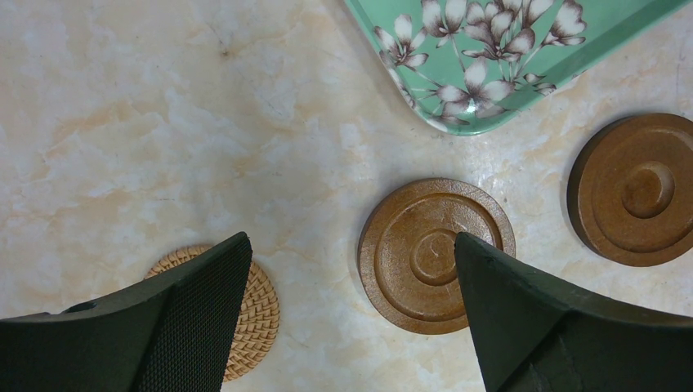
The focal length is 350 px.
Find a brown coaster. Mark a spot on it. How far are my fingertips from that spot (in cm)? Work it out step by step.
Where the fingertips would meet: pixel (352, 242), depth: about 14.9 cm
Brown coaster: pixel (439, 207), depth: about 23.8 cm
Ahead = object depth - fingertip depth = 23.8 - 14.9 = 8.9 cm
Right of the fingertips: about 5.8 cm
Down from the fingertips: about -1.1 cm
Total distance = sqrt(ahead^2 + right^2 + down^2) = sqrt(8.9^2 + 5.8^2 + (-1.1)^2) = 10.7 cm
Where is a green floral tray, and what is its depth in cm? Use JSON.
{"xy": [477, 56], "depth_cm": 23.1}
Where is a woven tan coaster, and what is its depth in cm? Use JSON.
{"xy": [258, 318], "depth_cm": 24.2}
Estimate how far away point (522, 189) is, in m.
0.25
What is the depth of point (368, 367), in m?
0.26
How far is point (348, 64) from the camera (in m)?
0.23
